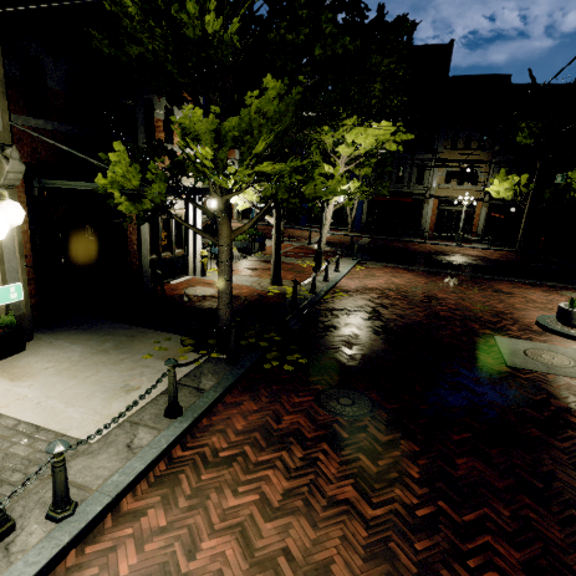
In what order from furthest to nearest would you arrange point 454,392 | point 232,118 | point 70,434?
1. point 454,392
2. point 232,118
3. point 70,434

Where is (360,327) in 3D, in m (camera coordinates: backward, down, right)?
(-10.57, 1.07, 1.90)

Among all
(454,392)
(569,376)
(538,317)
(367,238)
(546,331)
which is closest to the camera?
(454,392)

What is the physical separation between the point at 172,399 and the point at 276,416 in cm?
164

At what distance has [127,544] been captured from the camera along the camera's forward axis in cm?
382

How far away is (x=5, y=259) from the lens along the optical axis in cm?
733

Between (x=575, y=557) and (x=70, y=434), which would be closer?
(x=575, y=557)

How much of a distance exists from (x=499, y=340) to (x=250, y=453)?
25.6 feet

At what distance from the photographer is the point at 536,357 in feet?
30.6

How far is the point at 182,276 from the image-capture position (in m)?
14.1

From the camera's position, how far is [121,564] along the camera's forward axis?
11.9ft

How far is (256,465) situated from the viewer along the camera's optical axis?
506cm

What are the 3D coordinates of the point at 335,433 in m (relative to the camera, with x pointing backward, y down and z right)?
(-5.88, 2.17, 0.70)

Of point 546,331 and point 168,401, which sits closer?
point 168,401

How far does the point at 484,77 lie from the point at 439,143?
5.29 m

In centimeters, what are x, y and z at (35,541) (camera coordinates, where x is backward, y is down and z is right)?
(-361, 238, -237)

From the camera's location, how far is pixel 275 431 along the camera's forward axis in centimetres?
583

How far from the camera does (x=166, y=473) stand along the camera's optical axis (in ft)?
15.8

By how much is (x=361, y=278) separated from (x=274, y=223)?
5.20 metres

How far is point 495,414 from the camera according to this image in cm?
673

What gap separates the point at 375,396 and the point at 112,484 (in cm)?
443

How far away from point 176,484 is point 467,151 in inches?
1343
